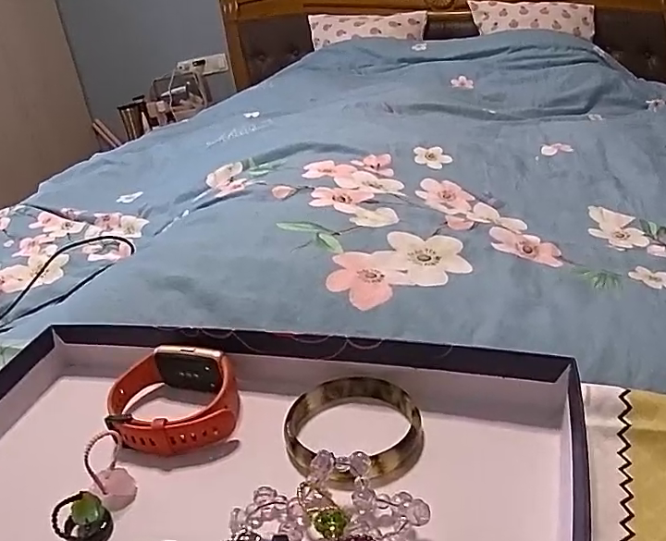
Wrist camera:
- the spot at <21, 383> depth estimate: 295 mm
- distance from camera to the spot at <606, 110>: 1374 mm
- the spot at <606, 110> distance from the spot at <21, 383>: 1515 mm
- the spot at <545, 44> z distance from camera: 1642 mm
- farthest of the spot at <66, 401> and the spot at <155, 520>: the spot at <66, 401>
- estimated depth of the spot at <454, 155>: 894 mm
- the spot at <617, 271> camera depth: 559 mm
